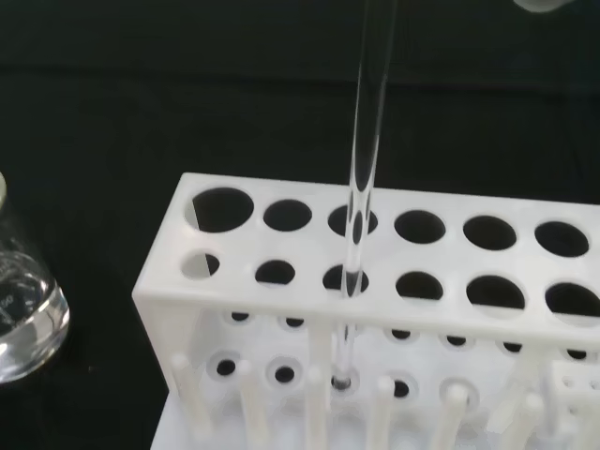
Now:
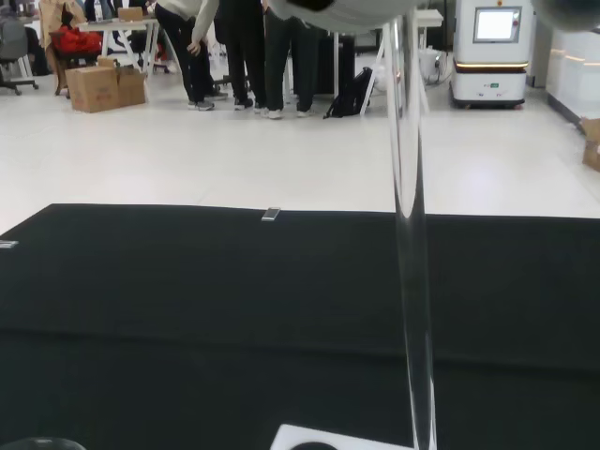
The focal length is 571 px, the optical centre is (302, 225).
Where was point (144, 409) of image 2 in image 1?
[82, 141]
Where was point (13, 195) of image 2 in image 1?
out of view
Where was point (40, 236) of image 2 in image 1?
out of view
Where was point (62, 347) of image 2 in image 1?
out of view
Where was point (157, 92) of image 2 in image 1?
out of view
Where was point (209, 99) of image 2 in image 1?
out of view
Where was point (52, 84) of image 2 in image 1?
out of view
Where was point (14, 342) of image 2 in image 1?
out of view
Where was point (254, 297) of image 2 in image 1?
[196, 26]
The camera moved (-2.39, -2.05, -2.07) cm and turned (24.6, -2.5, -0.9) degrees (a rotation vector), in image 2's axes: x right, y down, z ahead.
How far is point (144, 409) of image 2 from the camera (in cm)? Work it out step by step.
Same point in image 1: (82, 141)
Lens distortion: small
Corrected for the turn = (82, 141) rotated by (-24.6, 2.5, 0.9) degrees = (104, 387)
Parallax in x = 104 - 144 = -40 px
Pixels from centre = 104 - 302 = -198 px
Depth = (focal length · move right - pixels from centre · move ahead) / parallax = (571 · (-2.39) - (-198) · (-2.07)) / (-40) = (-1364.69 - 409.86) / (-40) = -1774.55 / (-40) = 44.4 cm
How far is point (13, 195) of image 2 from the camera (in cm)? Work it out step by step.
Same point in image 1: out of view, so can't triangulate
Estimated depth ≈ 293.3 cm
